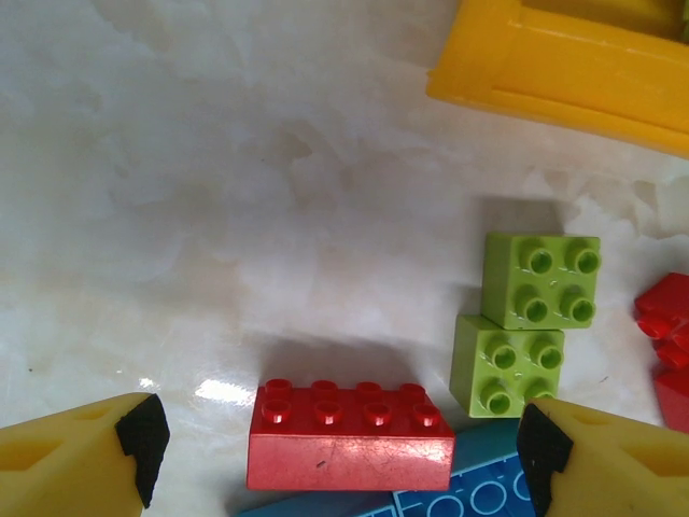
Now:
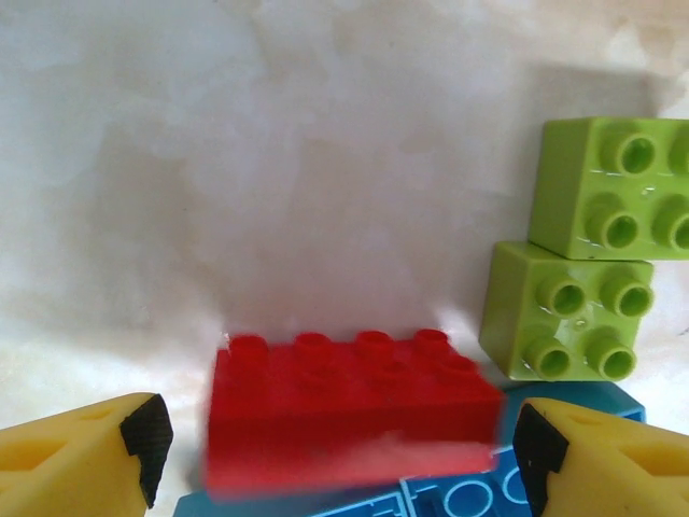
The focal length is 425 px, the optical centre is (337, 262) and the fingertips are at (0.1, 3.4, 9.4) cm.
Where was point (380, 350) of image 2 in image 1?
[373, 396]
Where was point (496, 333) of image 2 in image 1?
[460, 383]
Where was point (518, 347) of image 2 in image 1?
[474, 393]
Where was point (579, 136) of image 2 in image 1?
[506, 247]
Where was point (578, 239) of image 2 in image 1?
[511, 314]
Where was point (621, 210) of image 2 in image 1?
[535, 296]
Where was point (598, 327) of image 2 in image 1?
[530, 377]
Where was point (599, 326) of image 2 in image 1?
[531, 377]
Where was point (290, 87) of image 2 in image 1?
[311, 213]
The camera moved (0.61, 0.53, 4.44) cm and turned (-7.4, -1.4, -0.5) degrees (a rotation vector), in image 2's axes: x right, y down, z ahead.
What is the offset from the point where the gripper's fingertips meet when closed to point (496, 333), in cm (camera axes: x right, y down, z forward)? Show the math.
In image 1: (460, 383)
Lens distortion: small
Without the rotation = (460, 383) rotated by (7.4, 1.4, 0.5) degrees = (467, 327)
Disparity in x = 467 − 496 = -29 px
Pixels from centre = 467 − 337 = 130 px
Depth = (focal length × move right − pixels from centre × move ahead) ÷ disparity = (425 × 0.61 − 130 × 4.44) ÷ (-29) = (259.25 − 577.2) ÷ (-29) = -317.95 ÷ (-29) = 11.0 cm
Right of the camera = (x − centre x) × depth ÷ focal length = (496 − 337) × 11.0 ÷ 425 = 4.1 cm
Down from the camera = (y − centre y) × depth ÷ focal length = (333 − 262) × 11.0 ÷ 425 = 1.8 cm
Offset = (right, down, depth) − fingertips = (4.1, 1.8, 11.0) − (0.1, 3.4, 9.4) = (4.0, -1.6, 1.6) cm
Is that point where the fingertips would close? no
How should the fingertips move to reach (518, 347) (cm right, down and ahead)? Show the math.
In image 1: (474, 393)
Lens distortion: small
Without the rotation = (474, 393) rotated by (7.4, 1.4, 0.5) degrees = (480, 337)
Disparity in x = 480 − 518 = -38 px
Pixels from centre = 480 − 337 = 143 px
Depth = (focal length × move right − pixels from centre × move ahead) ÷ disparity = (425 × 0.61 − 143 × 4.44) ÷ (-38) = (259.25 − 634.92) ÷ (-38) = -375.67 ÷ (-38) = 9.9 cm
Right of the camera = (x − centre x) × depth ÷ focal length = (518 − 337) × 9.9 ÷ 425 = 4.2 cm
Down from the camera = (y − centre y) × depth ÷ focal length = (347 − 262) × 9.9 ÷ 425 = 2.0 cm
Offset = (right, down, depth) − fingertips = (4.2, 2.0, 9.9) − (0.1, 3.4, 9.4) = (4.1, -1.4, 0.5) cm
Is that point where the fingertips would close? maybe
